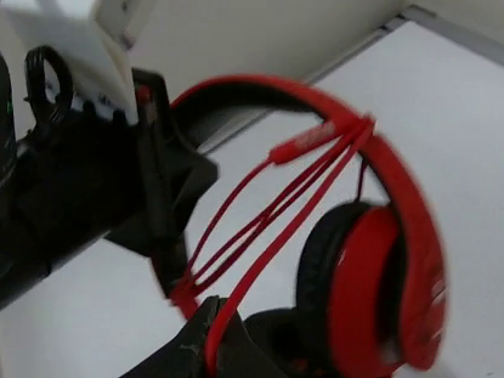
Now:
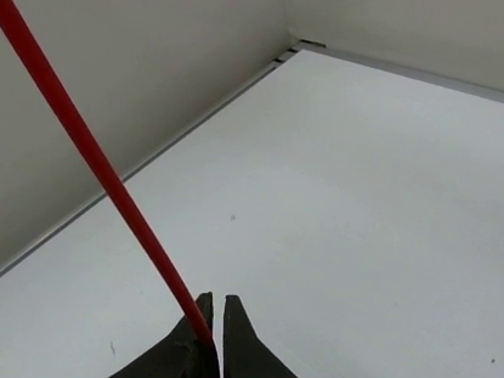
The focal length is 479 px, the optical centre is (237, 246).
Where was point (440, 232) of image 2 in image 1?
[482, 245]
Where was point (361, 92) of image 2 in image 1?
[453, 80]
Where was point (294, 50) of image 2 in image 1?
[403, 17]
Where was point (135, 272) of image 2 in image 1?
[215, 235]
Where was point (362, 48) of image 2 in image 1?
[470, 23]
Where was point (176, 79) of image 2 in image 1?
[276, 49]
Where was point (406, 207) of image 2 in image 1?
[459, 214]
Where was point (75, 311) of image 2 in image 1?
hidden
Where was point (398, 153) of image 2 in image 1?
[469, 156]
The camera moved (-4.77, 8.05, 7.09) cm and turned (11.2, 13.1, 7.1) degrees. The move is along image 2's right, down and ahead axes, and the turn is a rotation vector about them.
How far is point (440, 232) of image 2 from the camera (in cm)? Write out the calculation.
Same point in image 1: (482, 245)
Lens distortion: small
Corrected for the turn = (482, 245) rotated by (-11.2, -13.1, -7.1) degrees = (362, 314)
Shift in y = 314 - 232 = 82 px
Pixels from centre = 314 - 246 = 68 px
Depth = (focal length * move down - pixels from centre * move ahead) / shift = (479 * 8.05 - 68 * 7.09) / 82 = (3855.95 - 482.12) / 82 = 3373.83 / 82 = 41.1 cm
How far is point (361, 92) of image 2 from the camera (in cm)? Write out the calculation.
Same point in image 1: (453, 80)
Lens distortion: small
Corrected for the turn = (453, 80) rotated by (-11.2, -13.1, -7.1) degrees = (311, 171)
Shift in y = 171 - 92 = 79 px
Pixels from centre = 171 - 246 = -75 px
Depth = (focal length * move down - pixels from centre * move ahead) / shift = (479 * 8.05 - (-75) * 7.09) / 79 = (3855.95 - (-531.75)) / 79 = 4387.7 / 79 = 55.5 cm
